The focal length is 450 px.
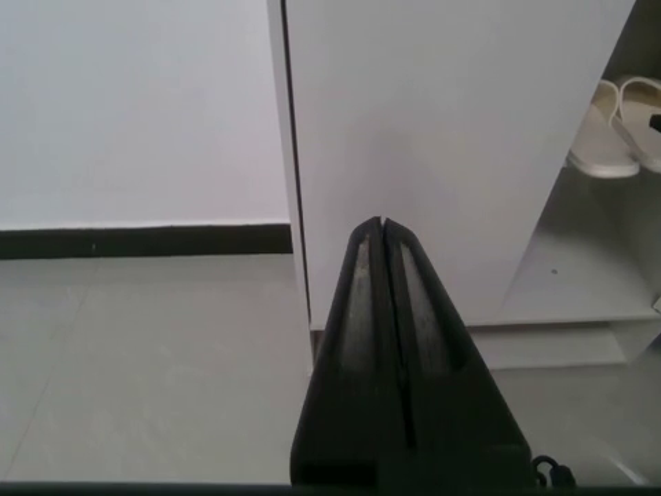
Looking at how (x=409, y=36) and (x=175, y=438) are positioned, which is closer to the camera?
(x=409, y=36)

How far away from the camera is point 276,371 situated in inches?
23.49

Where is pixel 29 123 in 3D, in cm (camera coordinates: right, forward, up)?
(-37.4, 56.5, 15.5)

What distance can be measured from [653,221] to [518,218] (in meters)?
0.270

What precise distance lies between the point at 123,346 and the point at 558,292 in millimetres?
573

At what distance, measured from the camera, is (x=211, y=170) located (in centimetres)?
61.9

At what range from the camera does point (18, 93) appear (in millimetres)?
538

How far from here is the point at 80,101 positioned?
54.6 cm

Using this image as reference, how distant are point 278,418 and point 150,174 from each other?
36.8cm

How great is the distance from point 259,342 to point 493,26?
0.485m

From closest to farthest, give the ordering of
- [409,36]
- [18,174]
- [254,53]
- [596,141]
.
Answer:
[409,36], [596,141], [254,53], [18,174]

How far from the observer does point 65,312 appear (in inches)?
25.80

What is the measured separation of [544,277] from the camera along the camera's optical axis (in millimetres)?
537

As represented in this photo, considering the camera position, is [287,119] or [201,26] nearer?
[287,119]

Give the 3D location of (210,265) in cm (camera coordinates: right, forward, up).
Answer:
(-18.7, 70.1, -2.7)

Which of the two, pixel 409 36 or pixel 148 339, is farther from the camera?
pixel 148 339

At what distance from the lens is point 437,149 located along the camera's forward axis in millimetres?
327

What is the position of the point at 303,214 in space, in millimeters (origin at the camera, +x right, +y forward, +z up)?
(-22, 366, 28)

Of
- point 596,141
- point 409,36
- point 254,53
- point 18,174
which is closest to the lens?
point 409,36

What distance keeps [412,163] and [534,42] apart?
0.111 metres

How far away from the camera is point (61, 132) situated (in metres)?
0.576

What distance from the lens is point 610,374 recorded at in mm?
595

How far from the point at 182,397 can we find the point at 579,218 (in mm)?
577
